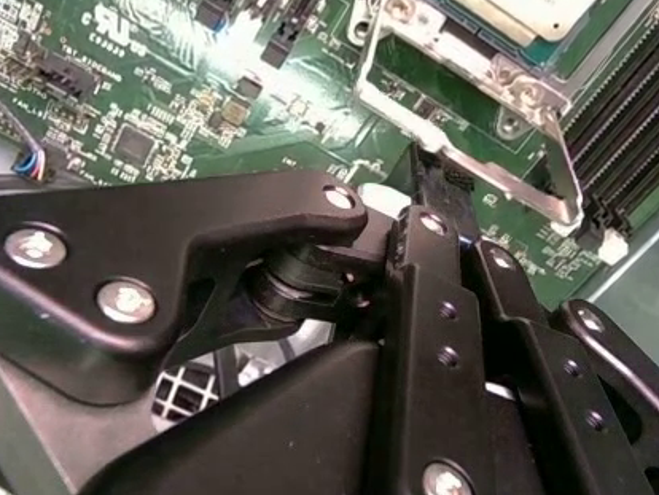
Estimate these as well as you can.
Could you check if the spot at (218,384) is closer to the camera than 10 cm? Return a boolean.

False

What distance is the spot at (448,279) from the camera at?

10.8 cm

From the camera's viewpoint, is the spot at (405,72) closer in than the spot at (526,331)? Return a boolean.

False

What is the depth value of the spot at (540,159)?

20.4 cm

